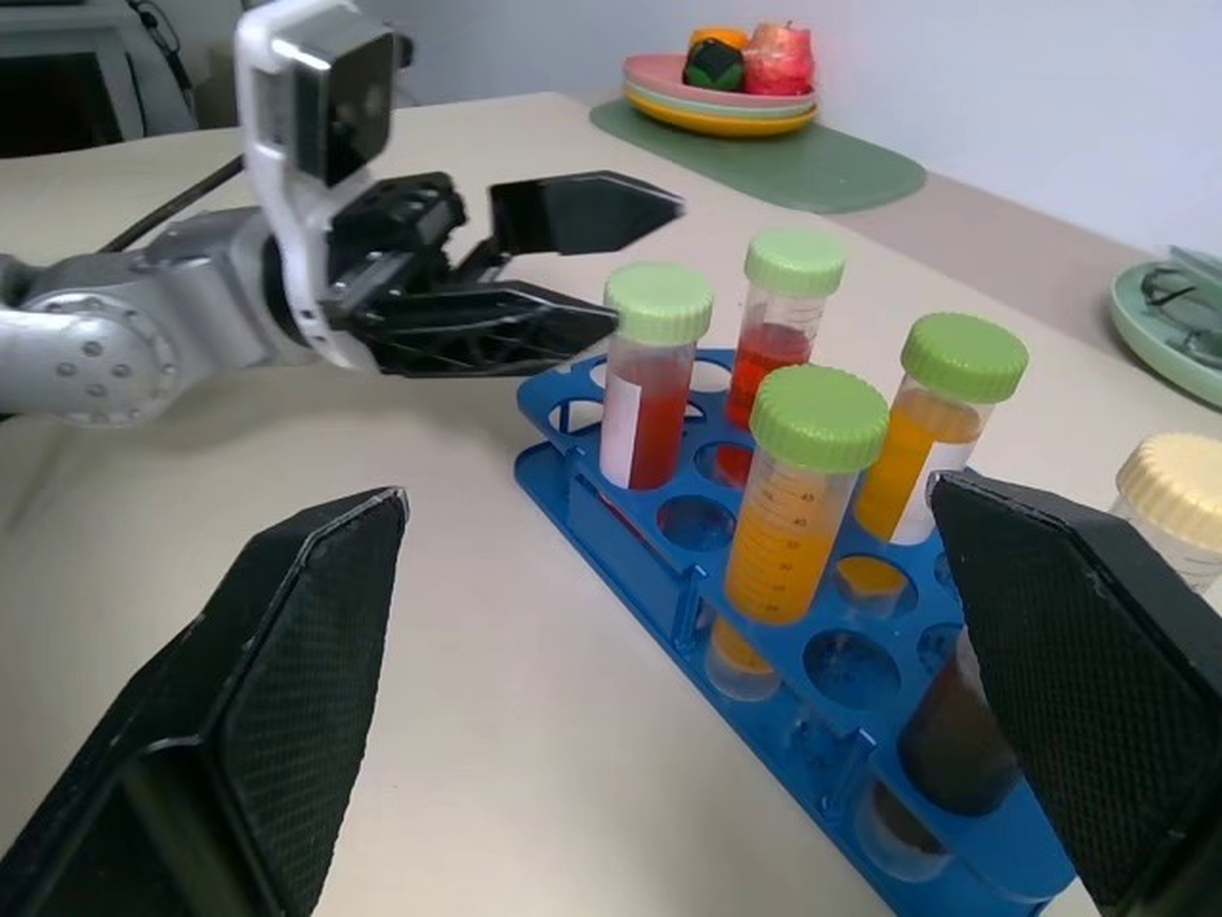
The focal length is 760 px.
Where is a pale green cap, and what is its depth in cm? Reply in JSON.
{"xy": [663, 300], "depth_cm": 23.1}
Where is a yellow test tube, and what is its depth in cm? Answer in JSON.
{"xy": [816, 419], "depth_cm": 18.9}
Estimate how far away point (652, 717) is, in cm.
25.7
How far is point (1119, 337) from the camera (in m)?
0.480
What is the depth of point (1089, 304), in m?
0.516
